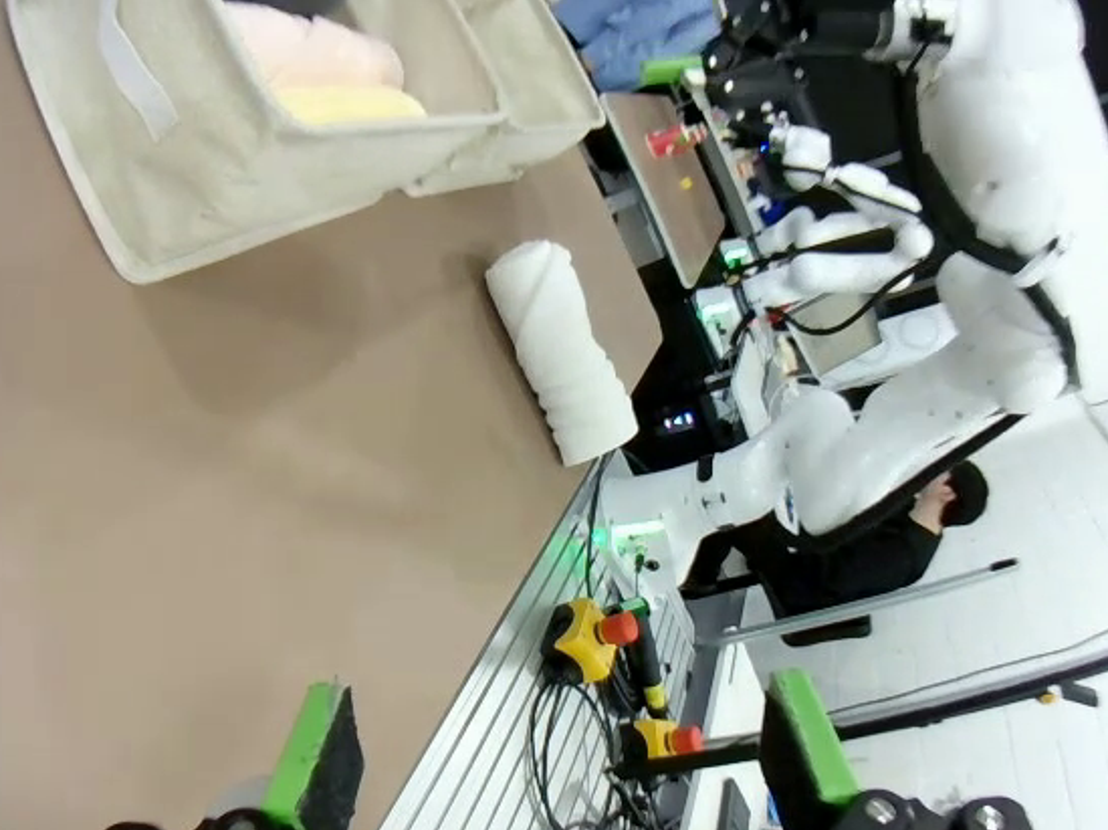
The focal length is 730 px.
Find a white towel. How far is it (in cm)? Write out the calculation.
Pixel: (562, 348)
Endpoints: (518, 247), (604, 452)
Size in the image = √((604 − 518)² + (452 − 247)²) = 222 px
True size ≈ 20.7 cm
Distance from the camera = focal length × true size / size in the image = 730 × 20.7 / 222 = 68.1 cm
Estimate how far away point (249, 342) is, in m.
0.402
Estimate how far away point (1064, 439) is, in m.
3.599
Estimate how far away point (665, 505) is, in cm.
106.8
